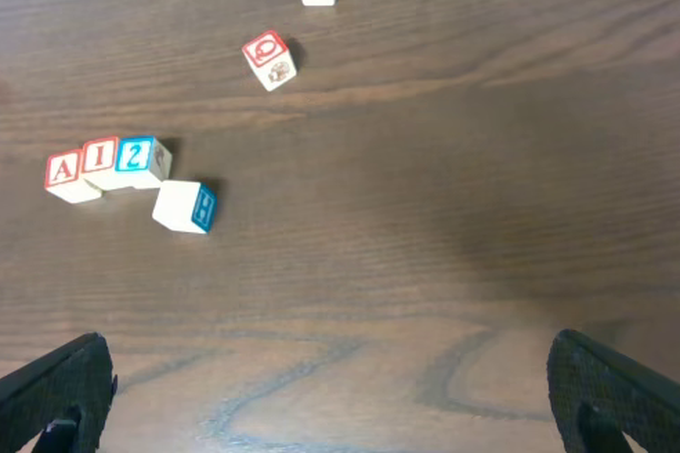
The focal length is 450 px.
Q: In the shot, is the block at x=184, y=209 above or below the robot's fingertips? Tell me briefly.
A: In the shot, the block at x=184, y=209 is above the robot's fingertips.
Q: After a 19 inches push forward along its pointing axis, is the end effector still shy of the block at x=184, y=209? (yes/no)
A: no
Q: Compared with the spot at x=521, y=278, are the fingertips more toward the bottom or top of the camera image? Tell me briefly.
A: The fingertips are nearer the bottom of the camera image than the spot at x=521, y=278.
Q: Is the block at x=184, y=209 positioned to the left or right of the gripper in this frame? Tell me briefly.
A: The block at x=184, y=209? left.
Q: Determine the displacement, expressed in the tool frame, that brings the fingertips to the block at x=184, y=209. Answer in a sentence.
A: Go 3.9 inches to the left, 2.5 inches down and 8.4 inches forward.
